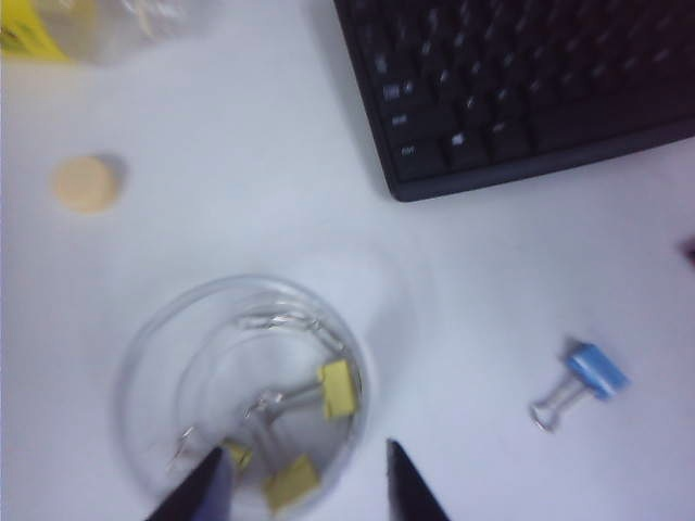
Lining my fingers up with the blue clip seen at column 581, row 380 takes a sideways move of 12.2 cm to the right.
Measured along the approach axis, the fingertips are short of the blue clip seen at column 581, row 380 by 12.7 cm.
Along the tool axis, the clips seen at column 340, row 389 sits beyond the tool tip by 11.8 cm.
